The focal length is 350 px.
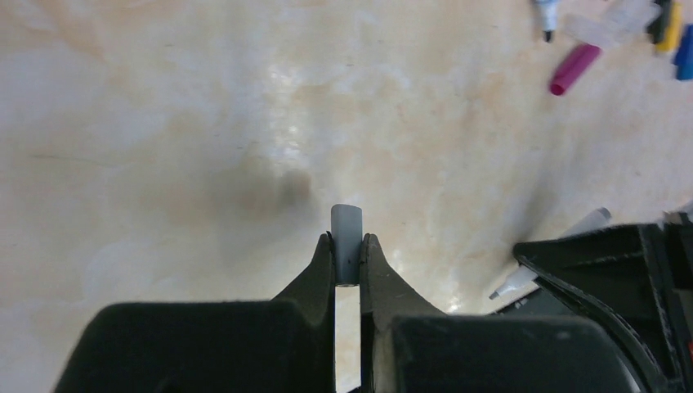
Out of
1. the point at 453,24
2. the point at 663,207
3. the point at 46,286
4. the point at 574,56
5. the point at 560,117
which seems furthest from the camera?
the point at 663,207

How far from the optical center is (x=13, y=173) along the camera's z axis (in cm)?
10.1

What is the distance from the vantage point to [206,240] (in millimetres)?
138

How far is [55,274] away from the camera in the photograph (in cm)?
11.4

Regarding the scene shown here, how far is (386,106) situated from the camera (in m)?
0.166

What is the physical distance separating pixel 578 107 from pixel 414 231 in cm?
17.0

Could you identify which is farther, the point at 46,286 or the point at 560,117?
the point at 560,117

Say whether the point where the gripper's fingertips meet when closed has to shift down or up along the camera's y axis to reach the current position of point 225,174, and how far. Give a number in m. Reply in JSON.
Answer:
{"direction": "up", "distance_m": 0.028}

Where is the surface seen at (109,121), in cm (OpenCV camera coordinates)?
(-7.6, -2.3, 10.9)

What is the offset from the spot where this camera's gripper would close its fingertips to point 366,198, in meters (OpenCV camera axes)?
(0.007, -0.018, 0.028)

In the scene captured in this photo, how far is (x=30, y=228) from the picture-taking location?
0.107 metres

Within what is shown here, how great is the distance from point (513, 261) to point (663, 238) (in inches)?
3.77

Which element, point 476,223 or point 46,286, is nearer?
point 46,286

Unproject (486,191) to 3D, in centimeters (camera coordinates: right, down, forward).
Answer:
(8.8, -0.4, 23.1)

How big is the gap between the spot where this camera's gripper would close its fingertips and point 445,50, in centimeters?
10.6

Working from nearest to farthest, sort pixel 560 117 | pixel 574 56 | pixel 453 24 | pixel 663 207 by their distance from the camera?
pixel 453 24 < pixel 574 56 < pixel 560 117 < pixel 663 207

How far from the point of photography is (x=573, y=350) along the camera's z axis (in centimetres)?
3.2

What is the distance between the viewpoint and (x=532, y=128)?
0.237 meters

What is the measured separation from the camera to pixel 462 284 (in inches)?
9.87

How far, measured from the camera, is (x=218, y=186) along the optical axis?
0.440 ft

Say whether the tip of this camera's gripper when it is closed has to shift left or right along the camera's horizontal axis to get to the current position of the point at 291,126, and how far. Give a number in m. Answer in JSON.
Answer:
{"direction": "left", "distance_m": 0.025}

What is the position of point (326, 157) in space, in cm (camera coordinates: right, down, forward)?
(-1.1, -1.7, 15.6)

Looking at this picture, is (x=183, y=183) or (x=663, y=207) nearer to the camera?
(x=183, y=183)

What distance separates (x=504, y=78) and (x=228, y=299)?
0.190 m

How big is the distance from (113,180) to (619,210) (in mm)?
453

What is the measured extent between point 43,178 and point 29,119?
0.017 metres

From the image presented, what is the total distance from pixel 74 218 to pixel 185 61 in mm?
62
